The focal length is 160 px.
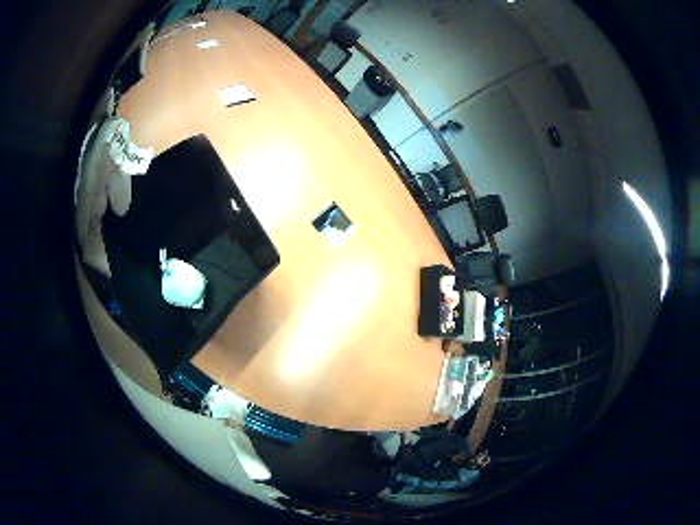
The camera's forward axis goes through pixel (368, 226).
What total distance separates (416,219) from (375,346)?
83.6cm

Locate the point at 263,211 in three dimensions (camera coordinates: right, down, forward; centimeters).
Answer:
(-35.9, -4.4, 48.9)

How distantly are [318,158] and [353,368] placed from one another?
2.966ft

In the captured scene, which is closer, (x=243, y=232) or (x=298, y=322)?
(x=243, y=232)

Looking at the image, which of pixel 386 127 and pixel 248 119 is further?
pixel 386 127

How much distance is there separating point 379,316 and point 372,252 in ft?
0.945

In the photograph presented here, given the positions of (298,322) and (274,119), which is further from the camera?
(274,119)

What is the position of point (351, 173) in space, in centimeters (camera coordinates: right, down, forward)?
(-10.2, -26.4, 83.7)

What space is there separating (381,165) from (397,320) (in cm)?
93.4

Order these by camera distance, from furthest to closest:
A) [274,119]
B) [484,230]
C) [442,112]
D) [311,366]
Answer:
[442,112] → [484,230] → [274,119] → [311,366]

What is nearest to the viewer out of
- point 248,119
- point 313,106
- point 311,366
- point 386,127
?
point 311,366

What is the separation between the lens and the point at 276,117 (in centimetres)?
62.4

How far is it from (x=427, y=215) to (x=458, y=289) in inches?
30.54

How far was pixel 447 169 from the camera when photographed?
7.520 ft

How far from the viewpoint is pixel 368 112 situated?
233.6cm

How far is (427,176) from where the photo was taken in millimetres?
2333

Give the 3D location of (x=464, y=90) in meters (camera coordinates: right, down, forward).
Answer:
(1.302, -1.838, 1.629)

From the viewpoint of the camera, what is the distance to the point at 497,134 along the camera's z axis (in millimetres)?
1753

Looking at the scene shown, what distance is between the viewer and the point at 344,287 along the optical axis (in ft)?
1.967

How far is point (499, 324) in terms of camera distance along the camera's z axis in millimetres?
986

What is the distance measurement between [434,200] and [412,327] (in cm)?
196.1

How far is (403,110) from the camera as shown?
7.320ft

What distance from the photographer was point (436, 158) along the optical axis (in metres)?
2.426
